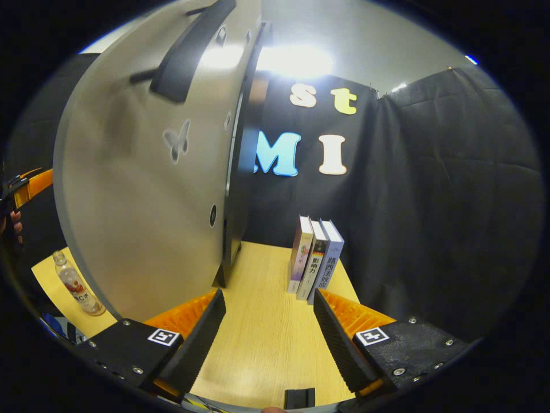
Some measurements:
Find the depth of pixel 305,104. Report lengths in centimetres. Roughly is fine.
101 centimetres
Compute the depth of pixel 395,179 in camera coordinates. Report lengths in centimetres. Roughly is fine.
79 centimetres
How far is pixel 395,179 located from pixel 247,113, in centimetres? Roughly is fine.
82 centimetres
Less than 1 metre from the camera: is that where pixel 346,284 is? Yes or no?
Yes
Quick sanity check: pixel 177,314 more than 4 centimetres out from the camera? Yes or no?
Yes
